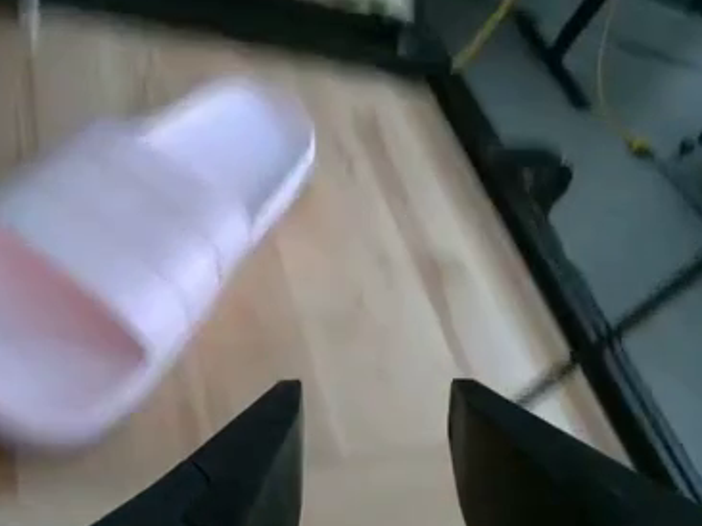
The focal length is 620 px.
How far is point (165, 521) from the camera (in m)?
0.06
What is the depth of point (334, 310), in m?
0.34
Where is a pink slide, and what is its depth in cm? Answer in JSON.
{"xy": [87, 262], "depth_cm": 23.5}
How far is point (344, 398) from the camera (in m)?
0.31
